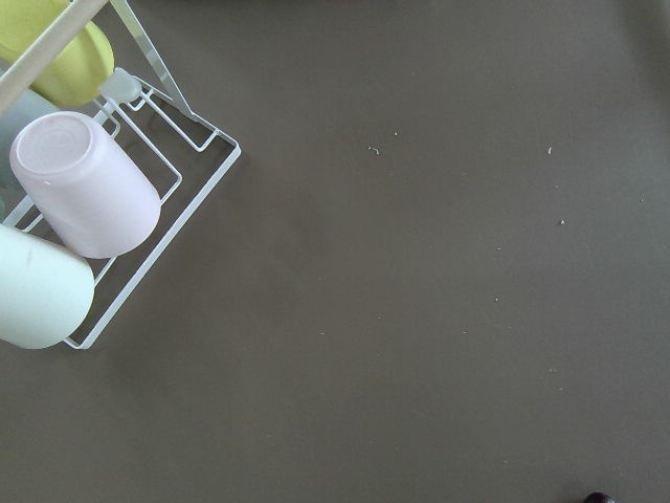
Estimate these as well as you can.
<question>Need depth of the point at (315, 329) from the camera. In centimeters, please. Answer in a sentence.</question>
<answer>The point at (315, 329) is at a depth of 42.1 cm.</answer>
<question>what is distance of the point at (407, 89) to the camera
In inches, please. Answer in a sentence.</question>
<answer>The camera sees the point at (407, 89) at a depth of 18.8 in.</answer>
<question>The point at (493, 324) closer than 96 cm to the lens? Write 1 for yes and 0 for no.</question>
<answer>1</answer>
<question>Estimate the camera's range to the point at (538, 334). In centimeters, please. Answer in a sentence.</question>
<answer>The camera sees the point at (538, 334) at a depth of 42.1 cm.</answer>
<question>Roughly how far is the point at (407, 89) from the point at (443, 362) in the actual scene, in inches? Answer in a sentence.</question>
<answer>distance from the point at (407, 89) to the point at (443, 362) is roughly 10.3 in</answer>
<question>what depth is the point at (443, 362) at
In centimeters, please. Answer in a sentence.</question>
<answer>The estimated depth of the point at (443, 362) from the camera is 41.5 cm.</answer>
